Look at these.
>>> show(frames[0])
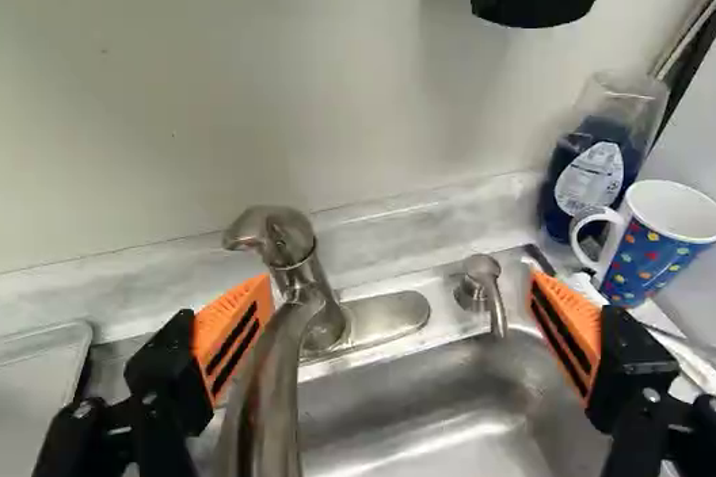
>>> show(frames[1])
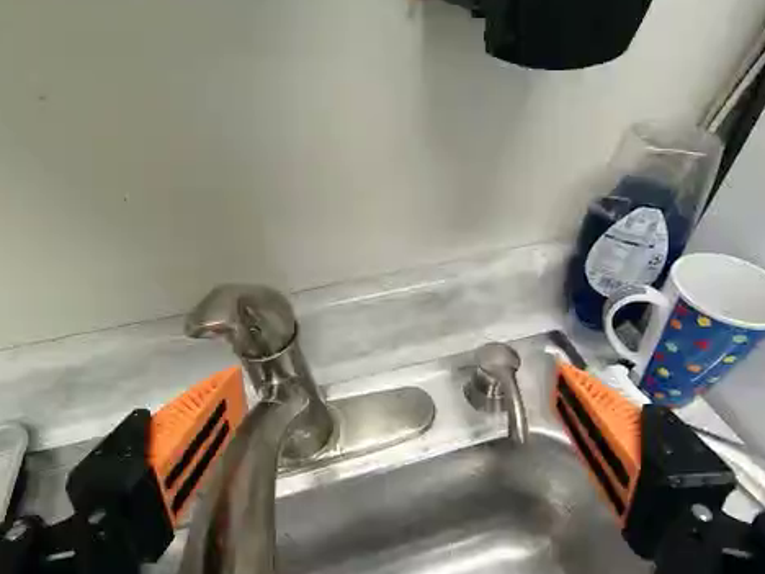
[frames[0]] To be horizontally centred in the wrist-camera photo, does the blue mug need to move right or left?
left

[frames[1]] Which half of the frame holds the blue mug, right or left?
right

